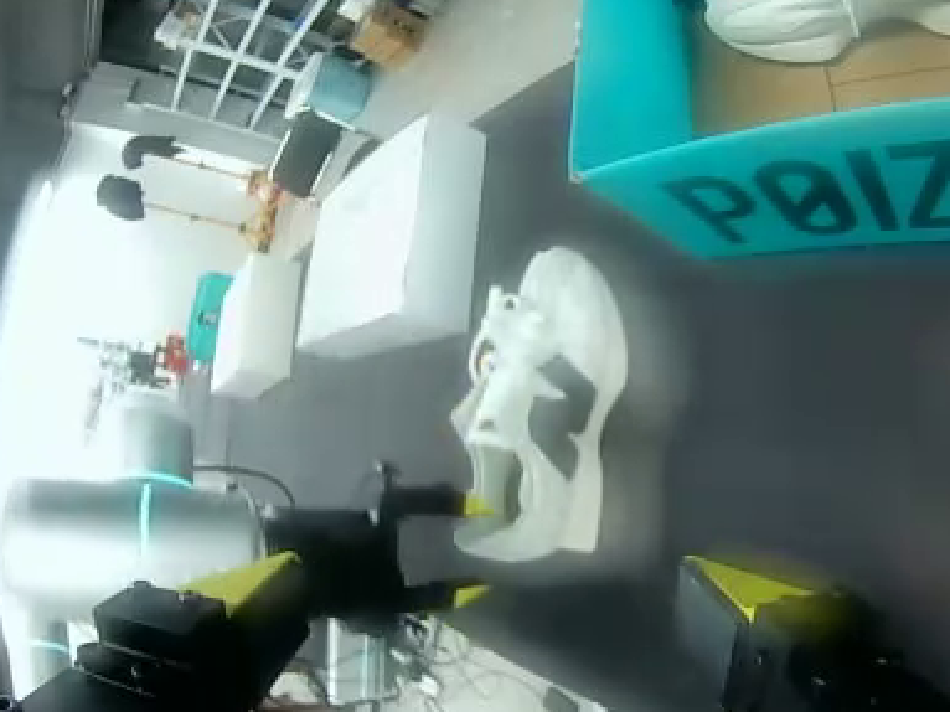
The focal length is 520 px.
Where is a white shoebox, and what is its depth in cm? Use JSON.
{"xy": [390, 281], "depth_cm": 62.1}
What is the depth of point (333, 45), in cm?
350.4
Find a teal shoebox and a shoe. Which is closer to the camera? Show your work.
Teal shoebox: at (675, 182), depth ≈ 28.6 cm
Shoe: at (549, 356), depth ≈ 43.9 cm
Comparison: 28.6 < 43.9
Closer: teal shoebox
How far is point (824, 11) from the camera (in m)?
0.264
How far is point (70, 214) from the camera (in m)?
3.252
